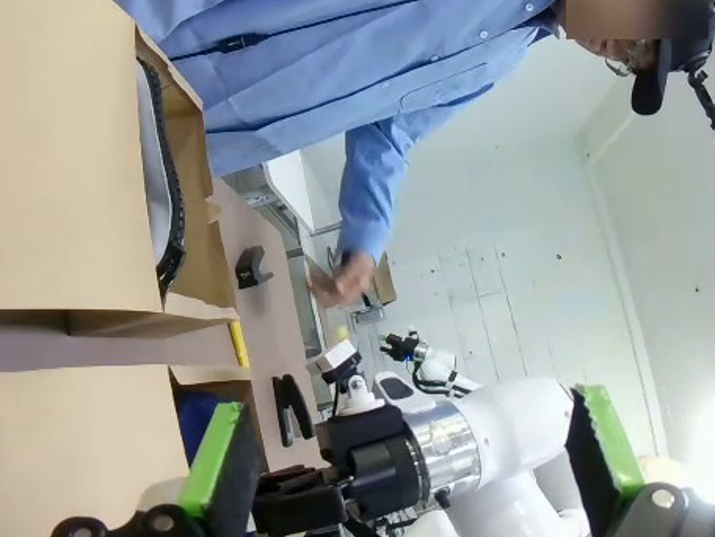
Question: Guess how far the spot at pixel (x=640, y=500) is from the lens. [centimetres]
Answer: Around 9 centimetres

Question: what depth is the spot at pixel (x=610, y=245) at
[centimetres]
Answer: Around 340 centimetres

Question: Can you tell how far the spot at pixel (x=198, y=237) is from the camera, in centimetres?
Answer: Around 57 centimetres

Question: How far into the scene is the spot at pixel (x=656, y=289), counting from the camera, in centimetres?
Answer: Around 293 centimetres

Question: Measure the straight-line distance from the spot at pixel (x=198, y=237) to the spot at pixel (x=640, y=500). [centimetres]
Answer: Around 53 centimetres

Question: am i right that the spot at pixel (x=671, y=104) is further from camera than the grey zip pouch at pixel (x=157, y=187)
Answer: Yes

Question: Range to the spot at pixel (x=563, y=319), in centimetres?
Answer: Around 337 centimetres

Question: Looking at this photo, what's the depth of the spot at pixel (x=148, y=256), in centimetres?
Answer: Around 38 centimetres

